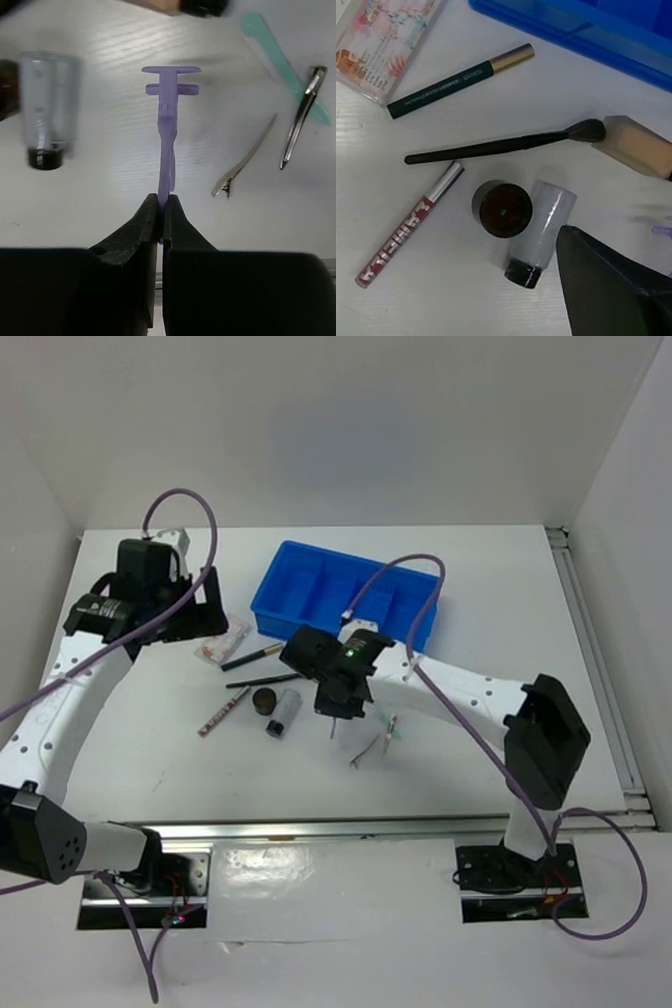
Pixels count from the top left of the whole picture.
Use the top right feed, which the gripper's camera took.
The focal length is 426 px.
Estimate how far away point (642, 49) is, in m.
0.32
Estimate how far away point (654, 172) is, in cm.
37.6
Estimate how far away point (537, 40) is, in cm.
36.7
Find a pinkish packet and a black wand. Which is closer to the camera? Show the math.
Pinkish packet: at (384, 21), depth ≈ 32.9 cm
Black wand: at (492, 146), depth ≈ 36.2 cm
Depths: 32.9 < 36.2
Closer: pinkish packet
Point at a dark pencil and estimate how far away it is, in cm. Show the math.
Position in the image: (459, 81)
Opposite edges: (389, 113), (533, 48)
Size in pixels = sqrt((533 - 389)^2 + (113 - 48)^2) = 158 px
Physical size ≈ 13.2 cm
Depth = focal length * physical size / size in pixels = 426 * 13.2 / 158 = 35.6 cm
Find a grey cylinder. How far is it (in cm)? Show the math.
Position in the image: (540, 232)
Opposite edges: (516, 283), (558, 187)
Size in pixels = sqrt((558 - 516)^2 + (283 - 187)^2) = 105 px
Physical size ≈ 8.9 cm
Depth = focal length * physical size / size in pixels = 426 * 8.9 / 105 = 36.1 cm
